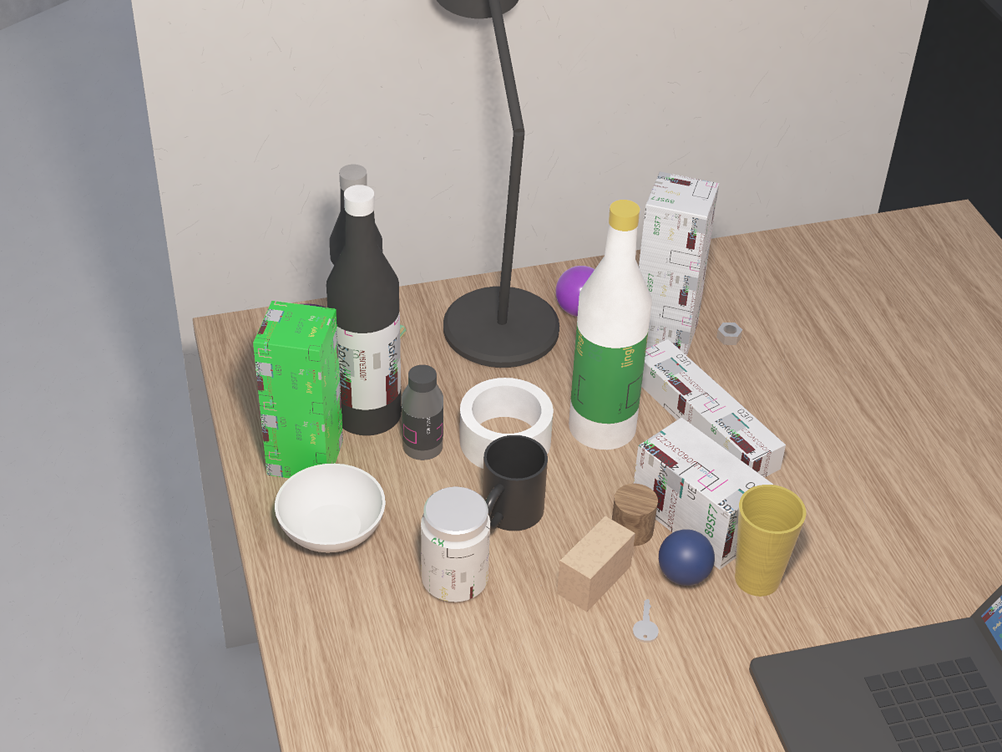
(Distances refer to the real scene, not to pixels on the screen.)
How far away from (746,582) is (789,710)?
0.152 metres

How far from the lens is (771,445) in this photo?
5.453 ft

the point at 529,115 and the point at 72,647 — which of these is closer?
the point at 529,115

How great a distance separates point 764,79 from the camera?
2.127 m

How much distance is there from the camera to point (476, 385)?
170.6 centimetres

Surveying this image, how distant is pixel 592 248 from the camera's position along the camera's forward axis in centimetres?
224.6

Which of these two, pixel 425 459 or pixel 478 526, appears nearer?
pixel 478 526

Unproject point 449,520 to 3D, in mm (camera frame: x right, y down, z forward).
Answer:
(-49, 138, 1480)

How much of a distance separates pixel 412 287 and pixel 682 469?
49.0 cm

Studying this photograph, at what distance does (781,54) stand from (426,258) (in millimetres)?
563

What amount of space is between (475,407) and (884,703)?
21.17 inches

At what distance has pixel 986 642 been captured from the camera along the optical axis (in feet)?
4.946

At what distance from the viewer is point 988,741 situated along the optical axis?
1.423 m

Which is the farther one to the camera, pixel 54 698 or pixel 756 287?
pixel 54 698

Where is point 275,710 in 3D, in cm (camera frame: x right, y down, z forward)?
(-21.1, 31.2, 144.0)

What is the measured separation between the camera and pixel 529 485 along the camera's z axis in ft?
5.157

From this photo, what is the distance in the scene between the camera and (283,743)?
1.413m

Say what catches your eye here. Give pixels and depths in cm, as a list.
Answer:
- box [709, 408]: 170.3 cm
- bottle [611, 339]: 159.7 cm
